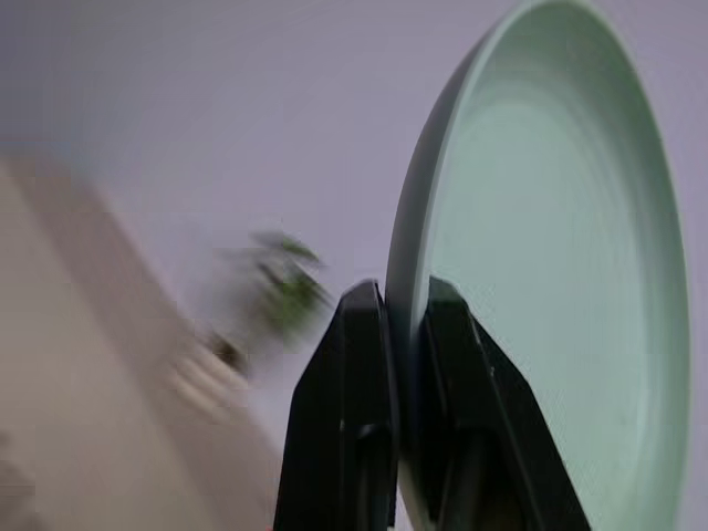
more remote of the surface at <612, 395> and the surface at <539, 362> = surface at <612, 395>
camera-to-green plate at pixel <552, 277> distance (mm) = 155
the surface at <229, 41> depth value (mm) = 837
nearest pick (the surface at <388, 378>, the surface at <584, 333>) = surface at <388, 378>
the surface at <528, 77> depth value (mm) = 137
